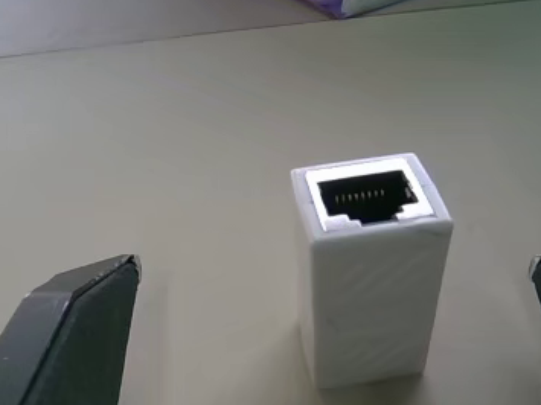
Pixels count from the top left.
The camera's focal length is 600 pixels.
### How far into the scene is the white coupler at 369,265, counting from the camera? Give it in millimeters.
87 mm

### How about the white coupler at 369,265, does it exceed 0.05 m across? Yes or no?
No

